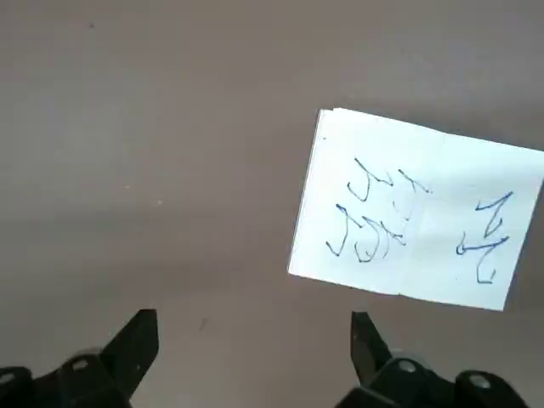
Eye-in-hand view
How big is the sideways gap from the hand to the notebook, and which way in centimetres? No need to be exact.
right by 18 cm
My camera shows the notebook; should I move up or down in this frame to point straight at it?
up
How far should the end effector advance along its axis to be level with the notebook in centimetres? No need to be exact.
about 26 cm
